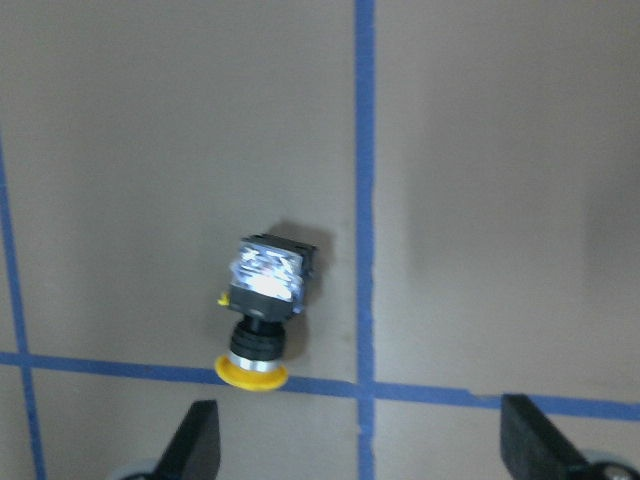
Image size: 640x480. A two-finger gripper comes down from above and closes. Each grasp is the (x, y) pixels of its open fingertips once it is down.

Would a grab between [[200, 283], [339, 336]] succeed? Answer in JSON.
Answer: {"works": true}

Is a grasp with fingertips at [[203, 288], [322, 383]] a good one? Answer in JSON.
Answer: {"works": true}

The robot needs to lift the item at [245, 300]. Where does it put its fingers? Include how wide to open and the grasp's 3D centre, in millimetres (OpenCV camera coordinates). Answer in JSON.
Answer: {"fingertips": [[218, 287], [321, 322]], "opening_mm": 62, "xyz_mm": [-29, 35, 256]}

